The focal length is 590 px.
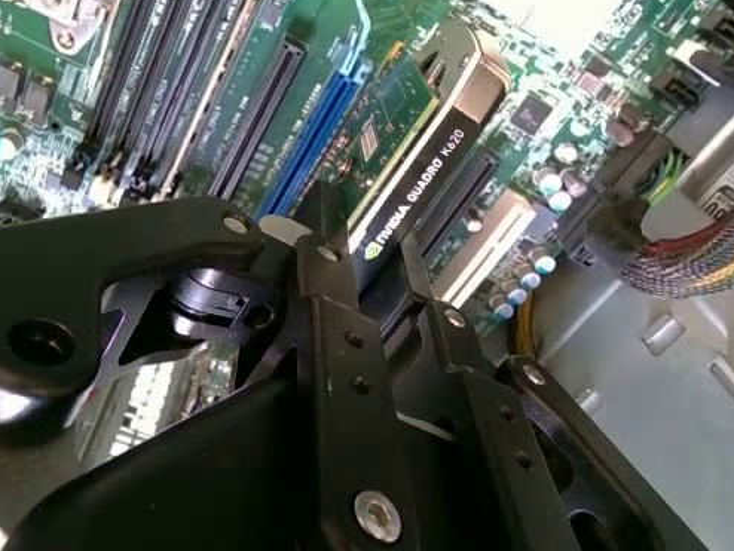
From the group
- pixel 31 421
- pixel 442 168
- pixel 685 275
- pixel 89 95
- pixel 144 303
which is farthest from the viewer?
pixel 89 95

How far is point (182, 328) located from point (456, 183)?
146mm

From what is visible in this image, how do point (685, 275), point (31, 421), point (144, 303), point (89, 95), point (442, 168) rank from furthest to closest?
1. point (89, 95)
2. point (685, 275)
3. point (442, 168)
4. point (144, 303)
5. point (31, 421)

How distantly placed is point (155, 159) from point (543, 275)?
16.7cm

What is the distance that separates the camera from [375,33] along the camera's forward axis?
0.636ft

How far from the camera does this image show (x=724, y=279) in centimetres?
15.9

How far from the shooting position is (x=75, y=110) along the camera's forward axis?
0.20 m

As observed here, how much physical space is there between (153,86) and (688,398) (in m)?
0.20

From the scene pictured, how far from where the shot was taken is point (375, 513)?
6.5 cm

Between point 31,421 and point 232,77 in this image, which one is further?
point 232,77

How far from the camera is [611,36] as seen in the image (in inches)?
7.94

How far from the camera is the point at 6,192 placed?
0.21m

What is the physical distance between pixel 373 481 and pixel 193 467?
0.81 inches

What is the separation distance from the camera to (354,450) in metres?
0.07

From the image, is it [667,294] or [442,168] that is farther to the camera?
[667,294]

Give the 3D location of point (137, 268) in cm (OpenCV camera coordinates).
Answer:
(-3.4, -0.1, 8.4)

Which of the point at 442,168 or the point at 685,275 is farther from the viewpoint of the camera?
the point at 685,275

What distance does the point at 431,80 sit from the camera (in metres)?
0.13

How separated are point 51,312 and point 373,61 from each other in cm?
15.7

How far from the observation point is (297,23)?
0.19 m

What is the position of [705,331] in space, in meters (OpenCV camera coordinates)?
(0.104, 0.017, 0.187)

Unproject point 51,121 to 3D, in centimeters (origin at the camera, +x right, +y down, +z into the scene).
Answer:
(-11.3, -5.5, 20.1)
